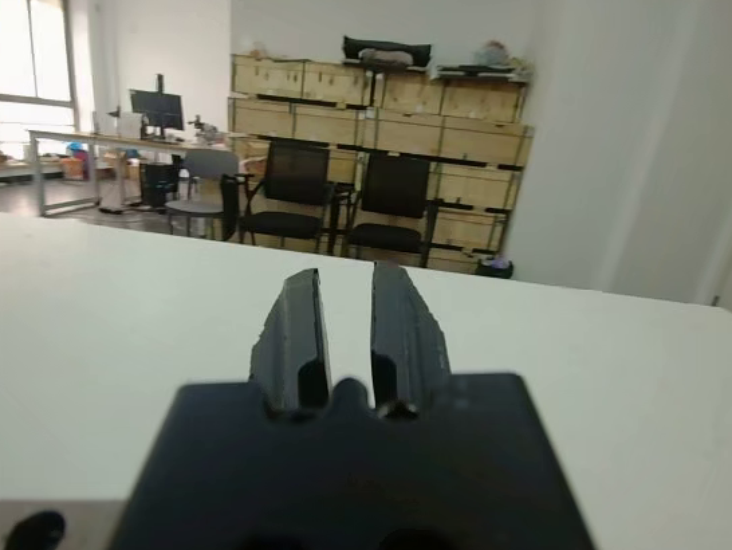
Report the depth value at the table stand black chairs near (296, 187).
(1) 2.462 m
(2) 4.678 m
1

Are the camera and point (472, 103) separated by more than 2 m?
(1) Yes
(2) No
1

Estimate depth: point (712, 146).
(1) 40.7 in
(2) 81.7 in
2

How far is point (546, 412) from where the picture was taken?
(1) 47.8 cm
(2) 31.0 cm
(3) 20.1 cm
2

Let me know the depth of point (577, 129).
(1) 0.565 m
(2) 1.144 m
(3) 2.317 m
3

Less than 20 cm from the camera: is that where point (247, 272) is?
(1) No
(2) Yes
1

